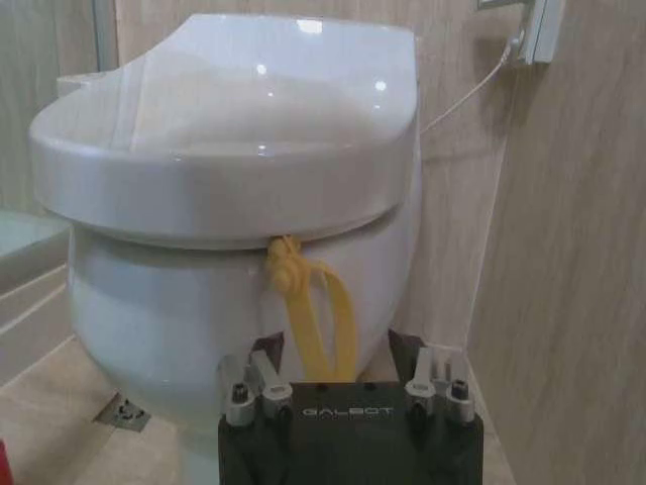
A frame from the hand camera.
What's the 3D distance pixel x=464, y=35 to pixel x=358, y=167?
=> roughly 76.1 centimetres
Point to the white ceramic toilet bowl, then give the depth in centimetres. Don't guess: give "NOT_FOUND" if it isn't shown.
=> x=163, y=314, 19.9 centimetres
